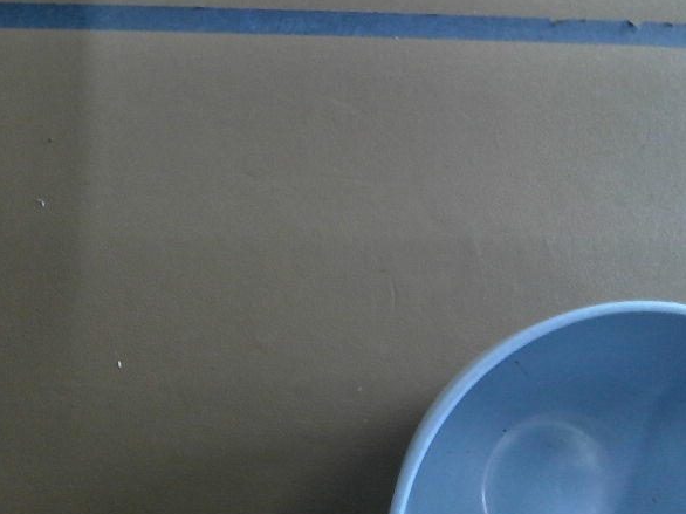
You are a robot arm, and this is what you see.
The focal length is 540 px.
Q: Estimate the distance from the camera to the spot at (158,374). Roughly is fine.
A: 19cm
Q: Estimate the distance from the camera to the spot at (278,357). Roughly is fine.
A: 19cm
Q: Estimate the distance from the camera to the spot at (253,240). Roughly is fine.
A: 19cm
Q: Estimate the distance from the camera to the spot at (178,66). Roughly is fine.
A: 20cm
